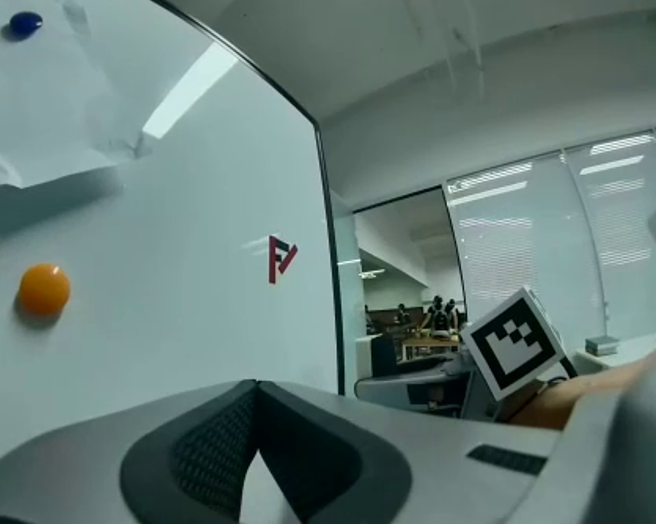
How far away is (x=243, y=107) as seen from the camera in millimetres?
272

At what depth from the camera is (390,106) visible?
2422mm

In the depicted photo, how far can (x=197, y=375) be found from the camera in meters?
0.158

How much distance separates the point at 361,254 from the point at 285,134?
230.3cm

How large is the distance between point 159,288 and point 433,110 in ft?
9.389

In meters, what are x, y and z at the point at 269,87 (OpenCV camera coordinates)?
(-0.082, -0.300, 0.346)

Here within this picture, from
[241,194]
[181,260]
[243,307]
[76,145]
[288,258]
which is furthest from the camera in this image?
[288,258]

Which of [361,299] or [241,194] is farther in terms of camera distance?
[361,299]

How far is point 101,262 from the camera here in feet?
0.355

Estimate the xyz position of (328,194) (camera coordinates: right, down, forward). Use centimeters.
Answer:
(0.3, -12.7, 44.8)

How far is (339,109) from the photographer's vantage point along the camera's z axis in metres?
2.546

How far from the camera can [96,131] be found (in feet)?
0.334

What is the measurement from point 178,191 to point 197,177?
1.11 inches

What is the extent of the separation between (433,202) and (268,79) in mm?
2306

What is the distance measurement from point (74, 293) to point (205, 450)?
125 mm

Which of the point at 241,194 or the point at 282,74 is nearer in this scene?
the point at 241,194

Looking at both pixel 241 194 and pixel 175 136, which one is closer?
pixel 175 136

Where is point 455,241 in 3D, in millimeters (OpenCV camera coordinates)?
(1115, -176, 2079)

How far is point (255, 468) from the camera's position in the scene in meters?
0.187

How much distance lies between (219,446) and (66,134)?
20.2 centimetres

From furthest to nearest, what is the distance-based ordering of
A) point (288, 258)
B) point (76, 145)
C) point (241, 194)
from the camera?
point (288, 258) > point (241, 194) > point (76, 145)

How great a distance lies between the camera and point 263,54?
169.5cm

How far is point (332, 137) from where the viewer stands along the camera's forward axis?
8.949ft
